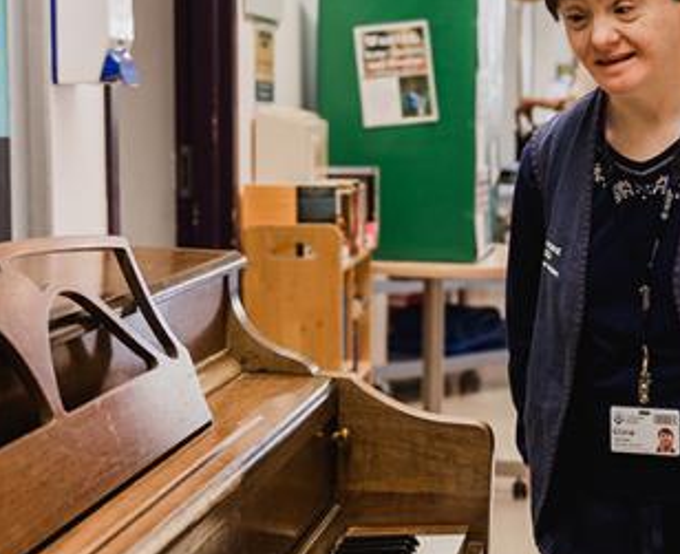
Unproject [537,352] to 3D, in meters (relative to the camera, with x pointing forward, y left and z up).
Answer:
(2.54, -0.30, -0.11)

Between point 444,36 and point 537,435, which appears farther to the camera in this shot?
point 444,36

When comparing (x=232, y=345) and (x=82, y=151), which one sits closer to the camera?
(x=232, y=345)

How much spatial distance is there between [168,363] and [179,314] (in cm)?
39

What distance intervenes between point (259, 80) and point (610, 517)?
282cm

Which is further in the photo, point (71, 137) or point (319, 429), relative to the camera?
point (71, 137)

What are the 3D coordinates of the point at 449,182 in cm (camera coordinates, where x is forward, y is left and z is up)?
(573, -38, 33)

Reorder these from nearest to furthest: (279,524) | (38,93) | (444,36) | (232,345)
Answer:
(279,524)
(232,345)
(38,93)
(444,36)

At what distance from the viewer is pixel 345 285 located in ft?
17.0

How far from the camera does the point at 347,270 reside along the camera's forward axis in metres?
5.13

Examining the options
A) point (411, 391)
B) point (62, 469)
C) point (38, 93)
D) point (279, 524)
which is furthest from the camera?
point (411, 391)

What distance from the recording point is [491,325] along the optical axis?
812cm

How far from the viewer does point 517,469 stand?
6.16m

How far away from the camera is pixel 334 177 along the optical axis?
551cm

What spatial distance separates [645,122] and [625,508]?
1.88 ft

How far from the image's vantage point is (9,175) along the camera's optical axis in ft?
10.0

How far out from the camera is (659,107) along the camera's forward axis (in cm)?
241

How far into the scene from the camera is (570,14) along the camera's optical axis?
2400 millimetres

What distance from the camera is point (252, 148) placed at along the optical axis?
4.97m

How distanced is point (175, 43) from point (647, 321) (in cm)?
250

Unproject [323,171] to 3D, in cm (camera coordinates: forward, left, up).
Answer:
(521, 5, 33)

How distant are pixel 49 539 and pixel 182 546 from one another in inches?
6.5

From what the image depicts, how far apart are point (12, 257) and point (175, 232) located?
9.88 feet
